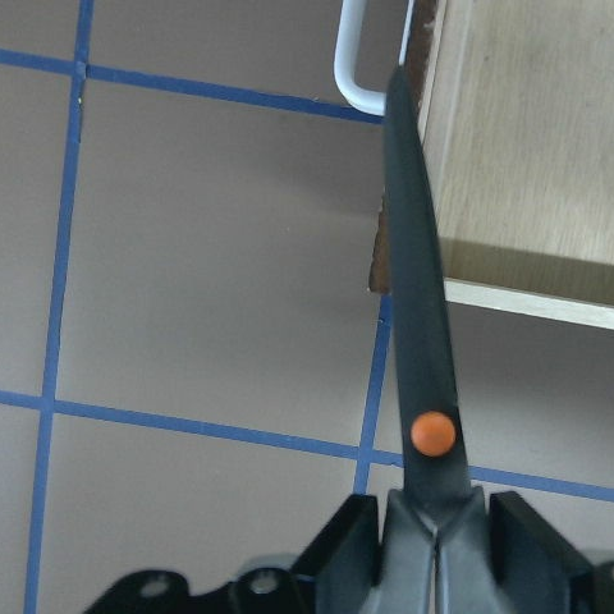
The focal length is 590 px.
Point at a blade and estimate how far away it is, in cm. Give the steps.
Pixel: (436, 482)
Endpoints: (393, 299), (443, 293)
Apparent size = √((443 - 393)² + (299 - 293)²) = 50 px
True size ≈ 1.3 cm
Depth = focal length × true size / apparent size = 590 × 1.3 / 50 = 15.3 cm
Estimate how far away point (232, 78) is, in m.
0.414
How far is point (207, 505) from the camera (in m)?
0.444
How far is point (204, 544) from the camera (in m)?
0.447
